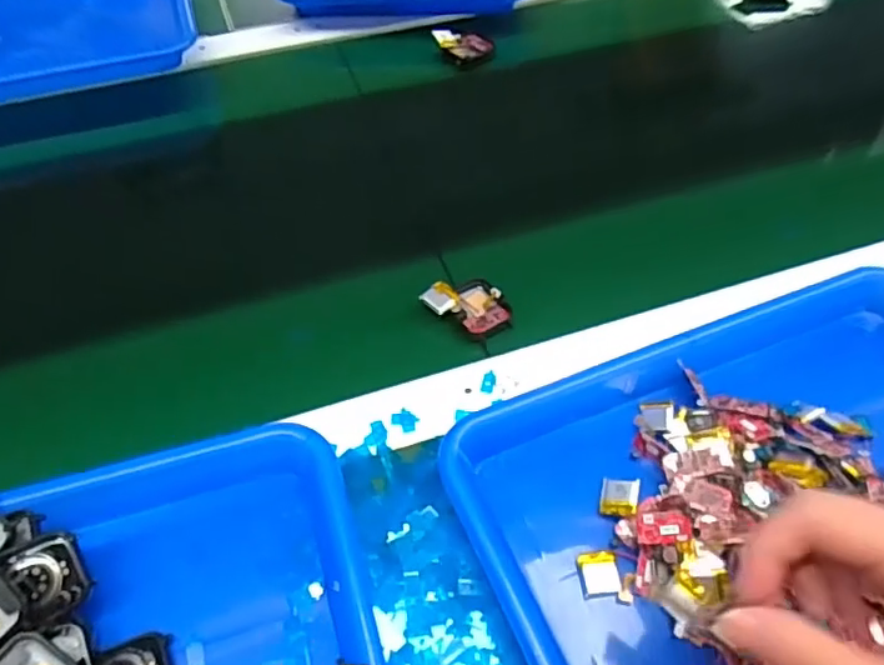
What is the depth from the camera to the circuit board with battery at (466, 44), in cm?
64.5
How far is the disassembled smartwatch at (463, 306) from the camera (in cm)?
46.0
